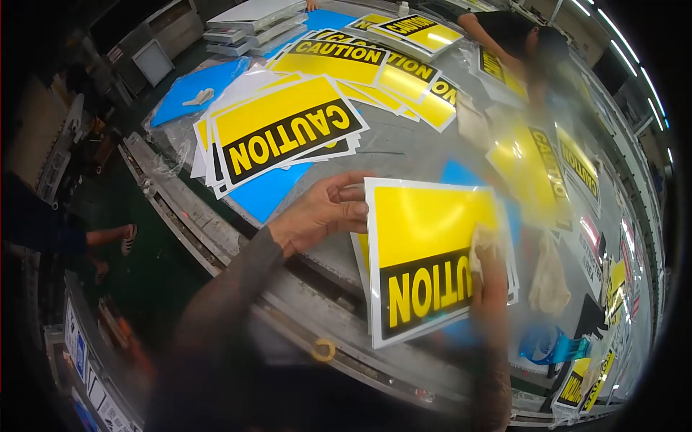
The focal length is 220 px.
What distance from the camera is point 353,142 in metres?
0.472

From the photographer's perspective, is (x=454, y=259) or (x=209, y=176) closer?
(x=454, y=259)

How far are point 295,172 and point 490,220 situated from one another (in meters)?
0.432

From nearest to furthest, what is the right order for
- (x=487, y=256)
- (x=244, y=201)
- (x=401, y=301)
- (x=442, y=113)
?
(x=401, y=301)
(x=487, y=256)
(x=244, y=201)
(x=442, y=113)

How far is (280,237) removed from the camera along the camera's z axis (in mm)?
303

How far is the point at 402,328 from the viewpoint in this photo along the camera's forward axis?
1.014ft

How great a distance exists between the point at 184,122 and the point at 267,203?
1.400 feet

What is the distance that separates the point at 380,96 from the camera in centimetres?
51.3

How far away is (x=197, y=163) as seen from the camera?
1.501 ft

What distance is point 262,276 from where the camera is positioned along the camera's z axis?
31.7 centimetres

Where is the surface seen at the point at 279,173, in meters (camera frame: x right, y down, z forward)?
(-0.127, -0.095, 0.453)

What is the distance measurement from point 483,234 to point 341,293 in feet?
1.038

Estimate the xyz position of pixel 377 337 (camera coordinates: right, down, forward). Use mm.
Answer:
(56, 176, 288)

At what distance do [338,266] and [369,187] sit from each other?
170 mm

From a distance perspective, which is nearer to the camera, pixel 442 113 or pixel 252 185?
pixel 252 185

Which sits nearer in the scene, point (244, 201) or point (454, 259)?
point (454, 259)

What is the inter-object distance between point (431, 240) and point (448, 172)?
0.656 ft

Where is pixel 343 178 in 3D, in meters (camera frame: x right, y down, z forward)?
(0.006, -0.058, 0.321)

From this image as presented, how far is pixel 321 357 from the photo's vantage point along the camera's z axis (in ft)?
0.968

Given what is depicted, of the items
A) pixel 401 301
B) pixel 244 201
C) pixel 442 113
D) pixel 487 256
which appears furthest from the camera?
pixel 442 113

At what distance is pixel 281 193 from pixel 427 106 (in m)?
0.436

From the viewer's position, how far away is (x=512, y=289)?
35.6 cm

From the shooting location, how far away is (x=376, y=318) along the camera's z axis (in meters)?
0.288
